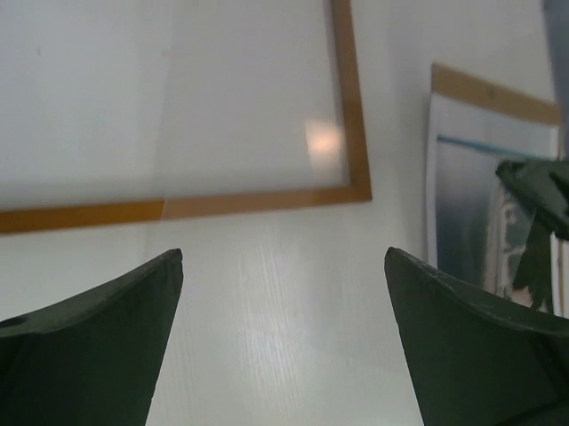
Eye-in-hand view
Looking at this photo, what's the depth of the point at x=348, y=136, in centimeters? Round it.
The point at x=348, y=136 appears at a camera distance of 41 centimeters.
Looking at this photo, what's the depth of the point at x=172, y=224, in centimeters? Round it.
The point at x=172, y=224 appears at a camera distance of 33 centimeters.
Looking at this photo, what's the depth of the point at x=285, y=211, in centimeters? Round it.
The point at x=285, y=211 appears at a camera distance of 38 centimeters.
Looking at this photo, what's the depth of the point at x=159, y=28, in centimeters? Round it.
The point at x=159, y=28 appears at a camera distance of 34 centimeters.
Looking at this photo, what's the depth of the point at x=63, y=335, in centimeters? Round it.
The point at x=63, y=335 appears at a camera distance of 7 centimeters.
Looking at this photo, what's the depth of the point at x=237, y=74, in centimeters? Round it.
The point at x=237, y=74 appears at a camera distance of 37 centimeters.
